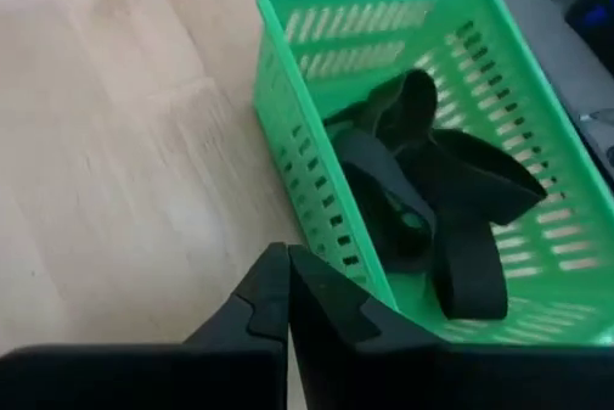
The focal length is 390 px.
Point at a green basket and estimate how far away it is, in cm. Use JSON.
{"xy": [361, 27], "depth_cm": 17.3}
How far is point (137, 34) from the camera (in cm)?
17.7
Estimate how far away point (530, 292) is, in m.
0.172
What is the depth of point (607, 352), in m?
0.036
